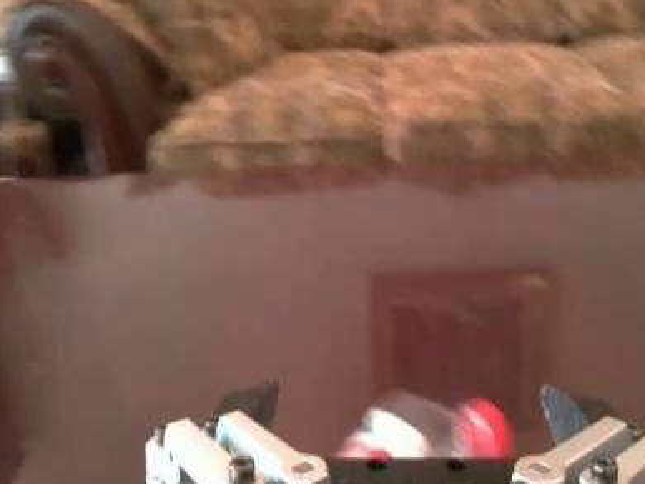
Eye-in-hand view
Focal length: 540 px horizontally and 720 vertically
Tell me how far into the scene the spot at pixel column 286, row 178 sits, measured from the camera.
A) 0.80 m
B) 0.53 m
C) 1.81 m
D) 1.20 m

A)

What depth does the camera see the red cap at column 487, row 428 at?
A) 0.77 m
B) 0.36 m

B)

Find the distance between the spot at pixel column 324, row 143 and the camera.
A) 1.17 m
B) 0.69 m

A)

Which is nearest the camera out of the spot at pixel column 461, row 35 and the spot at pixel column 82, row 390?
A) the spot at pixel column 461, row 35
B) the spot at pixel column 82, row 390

B)

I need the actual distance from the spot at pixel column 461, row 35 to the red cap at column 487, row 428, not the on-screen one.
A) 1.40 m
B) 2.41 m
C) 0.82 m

A)

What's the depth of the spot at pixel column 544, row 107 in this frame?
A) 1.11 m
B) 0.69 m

A)

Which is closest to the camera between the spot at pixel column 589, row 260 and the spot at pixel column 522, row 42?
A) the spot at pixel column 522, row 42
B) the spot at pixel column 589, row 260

B)

